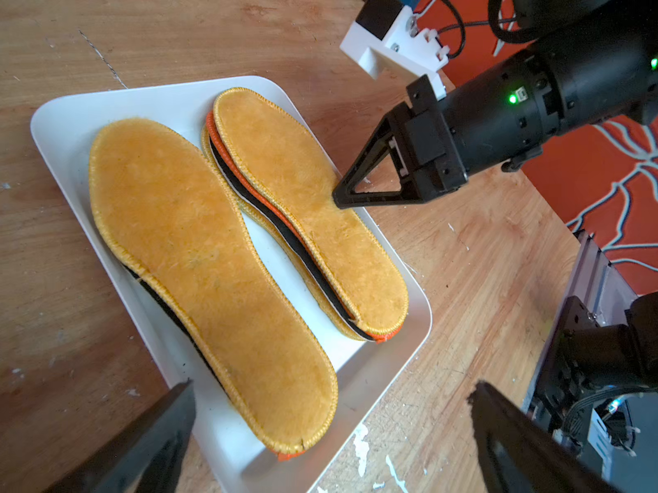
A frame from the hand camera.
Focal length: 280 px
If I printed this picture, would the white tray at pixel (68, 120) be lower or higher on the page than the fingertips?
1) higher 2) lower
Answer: 1
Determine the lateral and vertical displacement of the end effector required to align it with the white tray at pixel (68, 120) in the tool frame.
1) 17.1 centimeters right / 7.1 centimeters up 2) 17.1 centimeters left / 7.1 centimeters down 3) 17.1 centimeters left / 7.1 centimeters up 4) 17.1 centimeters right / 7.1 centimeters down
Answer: 3
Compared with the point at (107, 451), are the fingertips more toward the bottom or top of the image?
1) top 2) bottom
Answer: 1
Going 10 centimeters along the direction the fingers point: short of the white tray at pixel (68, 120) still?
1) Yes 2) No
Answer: 1
